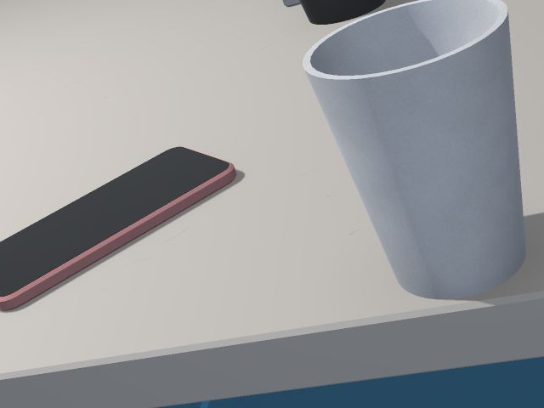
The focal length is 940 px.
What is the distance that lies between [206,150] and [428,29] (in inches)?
9.03

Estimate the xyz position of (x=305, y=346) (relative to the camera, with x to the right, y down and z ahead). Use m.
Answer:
(0.013, 0.057, 0.376)

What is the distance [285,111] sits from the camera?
0.592 metres

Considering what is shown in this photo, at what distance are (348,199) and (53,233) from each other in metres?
0.167

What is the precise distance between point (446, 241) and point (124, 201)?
0.229 meters

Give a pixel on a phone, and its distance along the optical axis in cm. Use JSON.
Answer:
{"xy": [94, 226], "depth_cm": 50.3}

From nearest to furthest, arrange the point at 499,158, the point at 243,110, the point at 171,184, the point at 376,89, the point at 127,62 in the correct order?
1. the point at 376,89
2. the point at 499,158
3. the point at 171,184
4. the point at 243,110
5. the point at 127,62

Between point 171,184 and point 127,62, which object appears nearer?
point 171,184

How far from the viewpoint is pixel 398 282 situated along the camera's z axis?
1.254 feet

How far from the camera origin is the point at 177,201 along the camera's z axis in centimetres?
50.2

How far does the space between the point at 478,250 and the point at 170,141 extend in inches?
11.85

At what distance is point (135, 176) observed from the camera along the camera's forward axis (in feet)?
1.802

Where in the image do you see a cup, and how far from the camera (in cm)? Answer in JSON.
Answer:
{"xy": [430, 138], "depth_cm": 32.1}

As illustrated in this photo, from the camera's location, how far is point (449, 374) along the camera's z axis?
1589 mm

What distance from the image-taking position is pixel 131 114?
683 mm

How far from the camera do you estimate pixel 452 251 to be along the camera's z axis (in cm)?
34.8

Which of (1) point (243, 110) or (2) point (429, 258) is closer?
(2) point (429, 258)

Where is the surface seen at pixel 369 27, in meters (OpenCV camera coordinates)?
(0.038, -0.070, 0.372)

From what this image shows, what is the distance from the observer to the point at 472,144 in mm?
326
